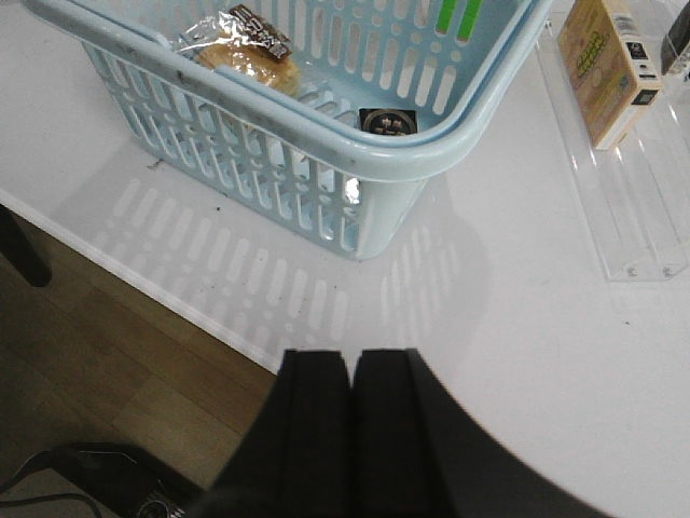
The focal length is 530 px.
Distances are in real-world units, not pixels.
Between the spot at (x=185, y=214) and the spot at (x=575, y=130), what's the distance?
38.8 centimeters

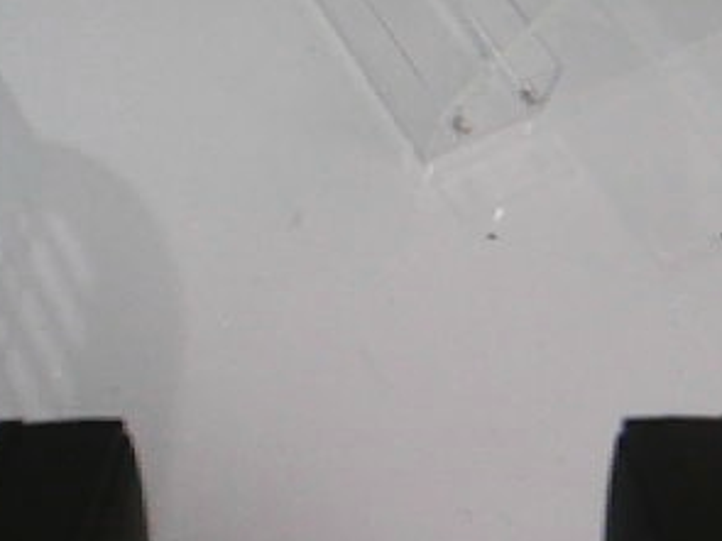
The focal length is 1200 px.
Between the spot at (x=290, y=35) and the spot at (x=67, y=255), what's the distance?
12.4 centimeters

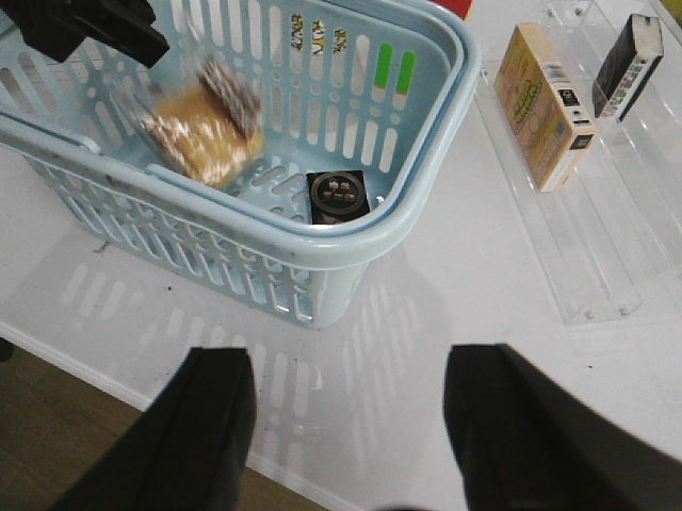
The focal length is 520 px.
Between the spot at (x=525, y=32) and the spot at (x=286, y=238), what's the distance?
39.8 centimeters

